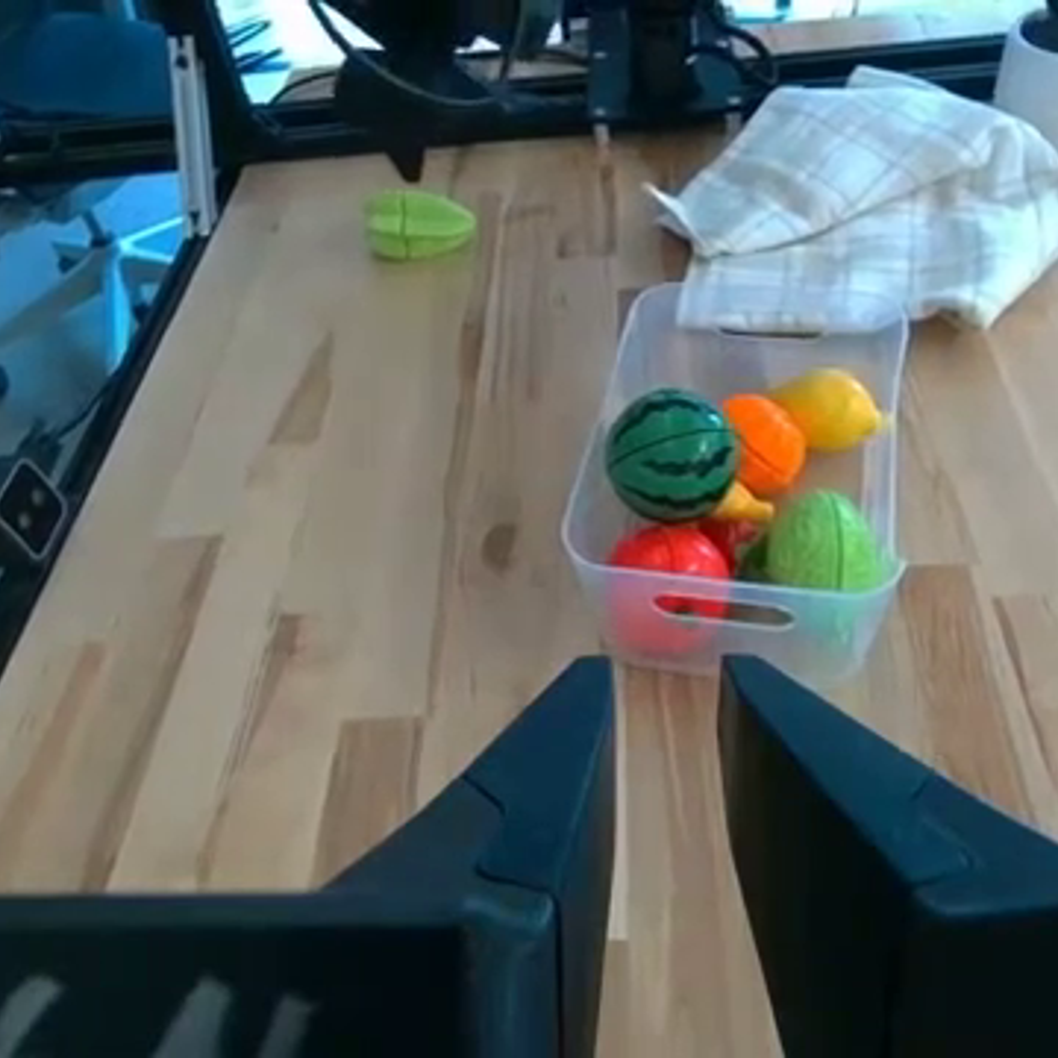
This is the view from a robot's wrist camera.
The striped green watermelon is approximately 6 cm in width.
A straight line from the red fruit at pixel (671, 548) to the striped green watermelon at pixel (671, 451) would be 4 cm long.
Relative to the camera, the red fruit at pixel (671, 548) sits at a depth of 42 cm.
